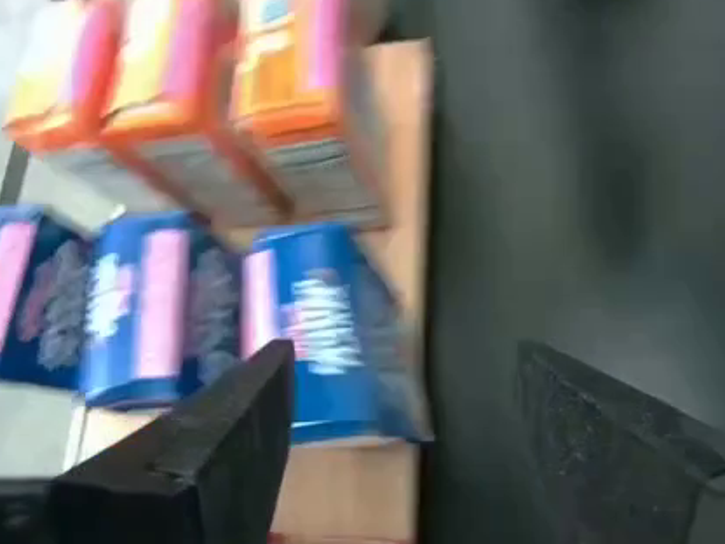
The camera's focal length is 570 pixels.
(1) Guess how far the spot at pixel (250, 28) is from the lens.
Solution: I'd estimate 23.1cm.
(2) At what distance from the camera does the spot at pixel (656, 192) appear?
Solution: 33.5cm or so.
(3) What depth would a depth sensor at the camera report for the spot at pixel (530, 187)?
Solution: Estimated at 35.5cm.
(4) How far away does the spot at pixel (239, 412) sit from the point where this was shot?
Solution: Maybe 7.3cm.
